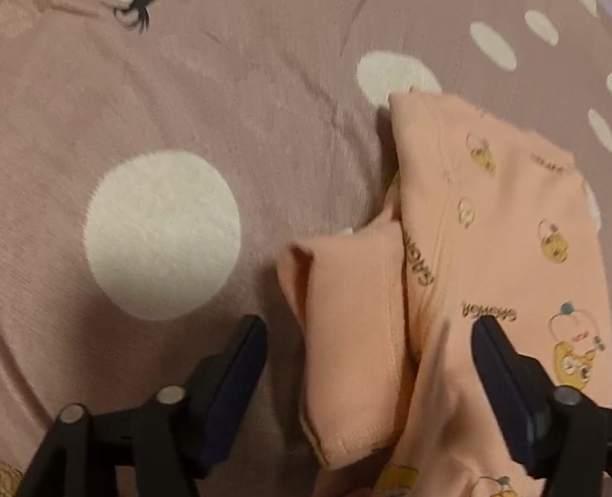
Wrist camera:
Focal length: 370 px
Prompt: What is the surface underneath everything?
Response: A mauve fabric with white spots

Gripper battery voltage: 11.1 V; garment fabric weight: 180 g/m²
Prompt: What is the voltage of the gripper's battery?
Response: The gripper's battery voltage is 11.1 V.

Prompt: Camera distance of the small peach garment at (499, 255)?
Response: 16.0 centimeters.

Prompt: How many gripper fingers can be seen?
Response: Two

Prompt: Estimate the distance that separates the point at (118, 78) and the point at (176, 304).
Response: 11.6 centimeters.

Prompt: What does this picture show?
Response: A peach garment with a cartoon print lies on a mauve fabric with white spots, with two dark gripper fingers in front of it.

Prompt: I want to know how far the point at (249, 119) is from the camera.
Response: 17.5 centimeters.

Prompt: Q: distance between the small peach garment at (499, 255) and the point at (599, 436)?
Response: 12.1 centimeters.

